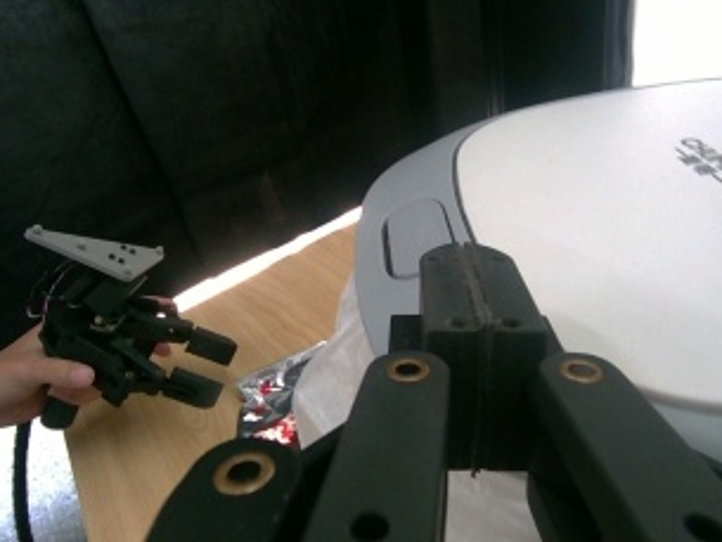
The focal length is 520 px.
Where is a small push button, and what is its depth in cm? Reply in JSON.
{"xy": [415, 235], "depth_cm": 16.2}
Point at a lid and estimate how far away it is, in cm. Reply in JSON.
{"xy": [685, 247], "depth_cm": 13.3}
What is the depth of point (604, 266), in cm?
13.3
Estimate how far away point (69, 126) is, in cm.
110.1
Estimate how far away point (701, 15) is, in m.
1.553
